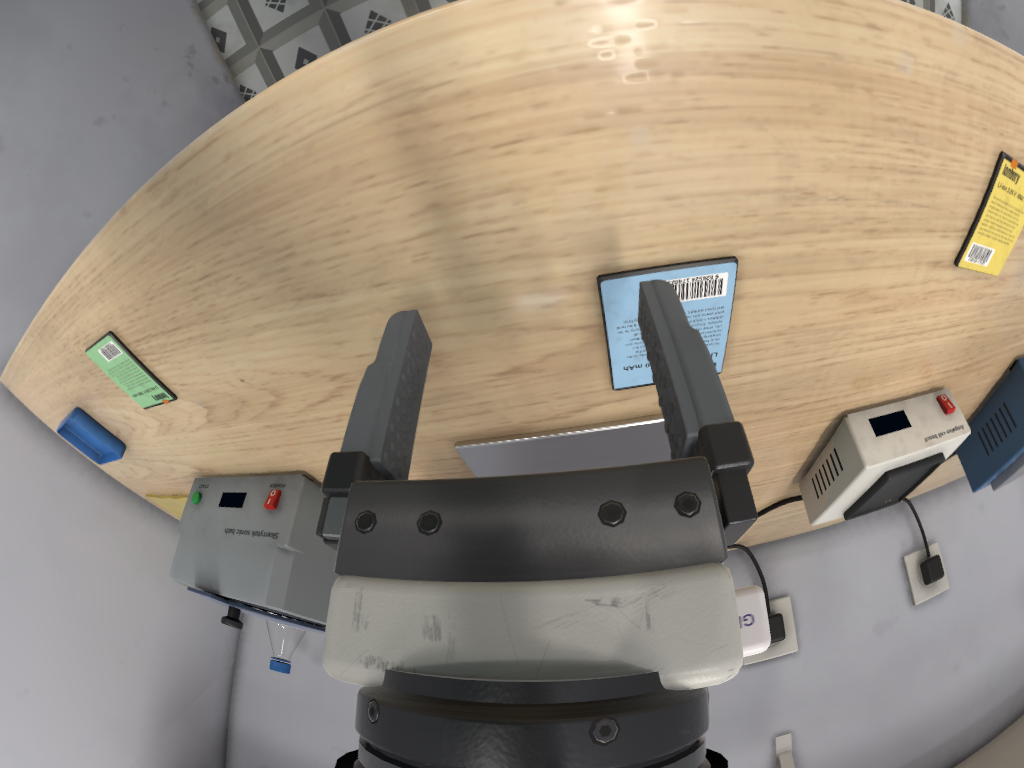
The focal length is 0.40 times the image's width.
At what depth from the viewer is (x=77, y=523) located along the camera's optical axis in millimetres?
340

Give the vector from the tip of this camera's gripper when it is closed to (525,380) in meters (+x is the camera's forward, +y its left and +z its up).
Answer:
(0.088, -0.002, -0.021)

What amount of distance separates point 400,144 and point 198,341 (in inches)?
6.85

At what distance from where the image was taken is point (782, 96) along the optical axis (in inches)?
3.74

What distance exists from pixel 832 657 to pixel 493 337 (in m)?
0.623

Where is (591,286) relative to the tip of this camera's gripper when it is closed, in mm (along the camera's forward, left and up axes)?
(39, -28, 19)

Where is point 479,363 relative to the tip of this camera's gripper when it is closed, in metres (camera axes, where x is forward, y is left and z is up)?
(0.078, 0.022, -0.012)

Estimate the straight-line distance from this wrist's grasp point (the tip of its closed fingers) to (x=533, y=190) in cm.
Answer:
4.6

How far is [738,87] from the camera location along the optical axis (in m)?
0.096

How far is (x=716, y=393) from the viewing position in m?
0.086

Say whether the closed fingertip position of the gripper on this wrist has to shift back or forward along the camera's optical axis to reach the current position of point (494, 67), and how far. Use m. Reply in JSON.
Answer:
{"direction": "back", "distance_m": 0.028}

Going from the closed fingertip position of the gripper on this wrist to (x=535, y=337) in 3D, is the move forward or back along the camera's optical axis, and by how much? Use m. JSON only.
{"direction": "forward", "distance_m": 0.063}

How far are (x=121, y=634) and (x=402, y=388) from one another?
751 millimetres

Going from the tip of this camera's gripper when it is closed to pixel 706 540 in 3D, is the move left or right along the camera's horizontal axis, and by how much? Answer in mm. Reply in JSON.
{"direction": "right", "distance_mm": 26}

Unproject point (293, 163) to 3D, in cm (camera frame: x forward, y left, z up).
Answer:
(12.2, 8.0, 8.1)

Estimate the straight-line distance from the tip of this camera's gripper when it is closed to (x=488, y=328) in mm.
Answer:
62

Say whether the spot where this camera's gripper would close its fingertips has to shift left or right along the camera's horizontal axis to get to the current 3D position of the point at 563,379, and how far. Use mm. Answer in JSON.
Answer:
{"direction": "right", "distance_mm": 22}

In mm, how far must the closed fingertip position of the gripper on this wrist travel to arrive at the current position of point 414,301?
69

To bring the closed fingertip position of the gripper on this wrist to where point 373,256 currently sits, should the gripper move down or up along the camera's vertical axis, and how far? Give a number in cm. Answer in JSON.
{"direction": "up", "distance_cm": 3.0}

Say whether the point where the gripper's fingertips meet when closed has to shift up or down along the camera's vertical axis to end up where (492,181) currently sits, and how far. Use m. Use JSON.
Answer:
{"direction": "up", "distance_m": 0.048}
